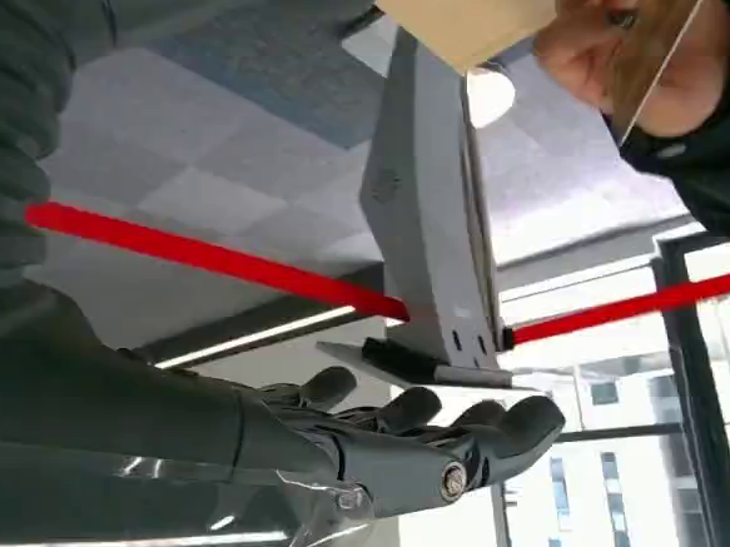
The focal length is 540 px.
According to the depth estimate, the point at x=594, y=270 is 3.39 m from the camera.
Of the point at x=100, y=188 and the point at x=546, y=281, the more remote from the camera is the point at x=546, y=281.
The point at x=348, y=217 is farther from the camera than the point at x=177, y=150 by 0.66 m.
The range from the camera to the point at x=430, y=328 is 1.19 m.
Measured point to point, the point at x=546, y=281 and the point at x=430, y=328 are 2.61 m apart.
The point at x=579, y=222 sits 3.07 m from the camera.
